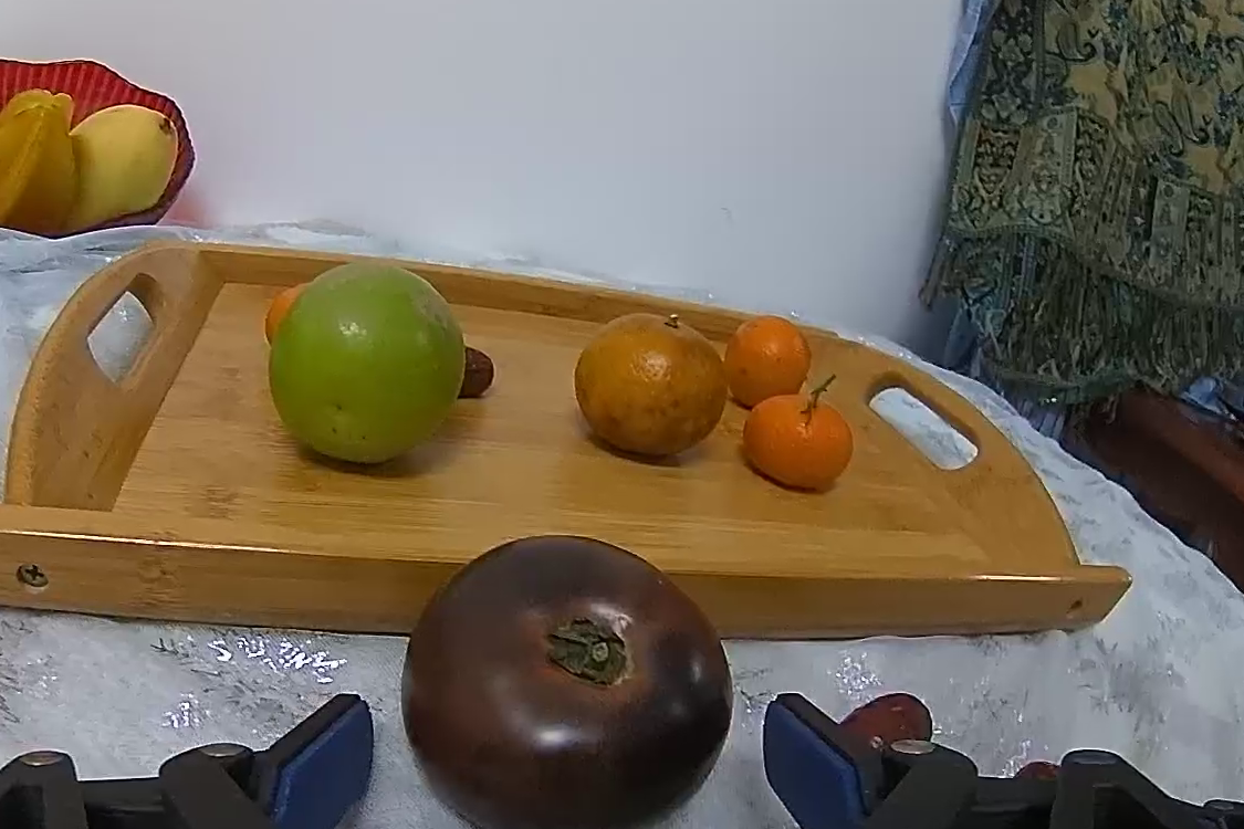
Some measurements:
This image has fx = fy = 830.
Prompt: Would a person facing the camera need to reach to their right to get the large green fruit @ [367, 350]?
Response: Yes.

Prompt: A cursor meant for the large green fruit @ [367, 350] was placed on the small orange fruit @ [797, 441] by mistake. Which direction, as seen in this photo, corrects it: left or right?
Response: Left.

